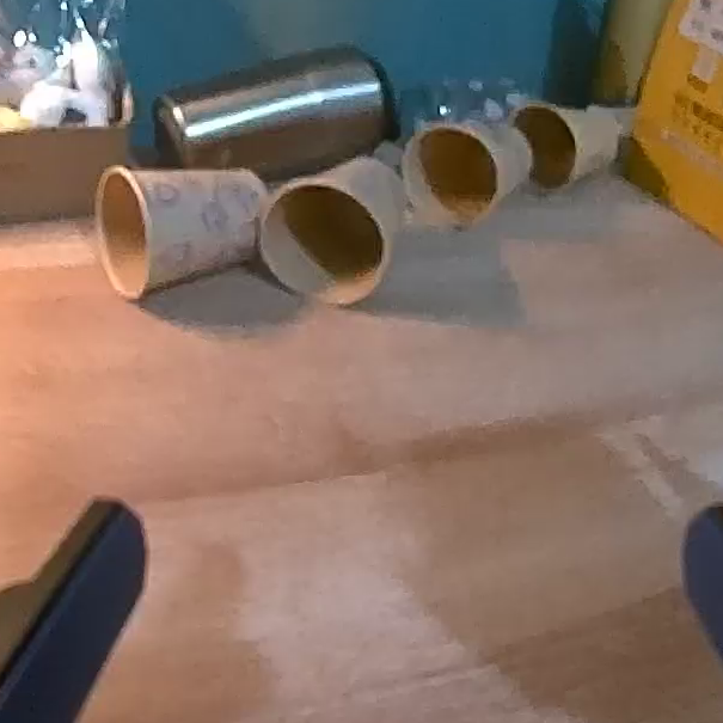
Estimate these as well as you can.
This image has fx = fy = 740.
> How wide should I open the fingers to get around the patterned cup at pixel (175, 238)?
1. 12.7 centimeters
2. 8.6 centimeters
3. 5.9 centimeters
3
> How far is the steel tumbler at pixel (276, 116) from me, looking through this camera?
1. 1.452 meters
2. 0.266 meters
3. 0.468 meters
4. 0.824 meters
3
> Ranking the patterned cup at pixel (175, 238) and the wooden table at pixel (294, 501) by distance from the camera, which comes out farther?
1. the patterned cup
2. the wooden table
1
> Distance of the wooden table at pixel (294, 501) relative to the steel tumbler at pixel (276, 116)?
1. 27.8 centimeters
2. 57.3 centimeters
1
